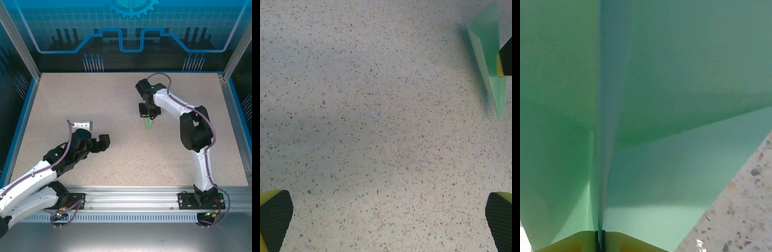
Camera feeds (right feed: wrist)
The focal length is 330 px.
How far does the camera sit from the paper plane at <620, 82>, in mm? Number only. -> 96
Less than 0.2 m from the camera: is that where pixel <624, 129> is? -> yes
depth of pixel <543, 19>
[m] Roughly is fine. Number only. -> 0.09
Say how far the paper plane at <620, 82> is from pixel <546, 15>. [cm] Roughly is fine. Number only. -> 3
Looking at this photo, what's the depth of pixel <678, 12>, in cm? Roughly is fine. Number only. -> 10
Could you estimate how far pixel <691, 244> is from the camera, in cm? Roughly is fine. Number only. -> 15
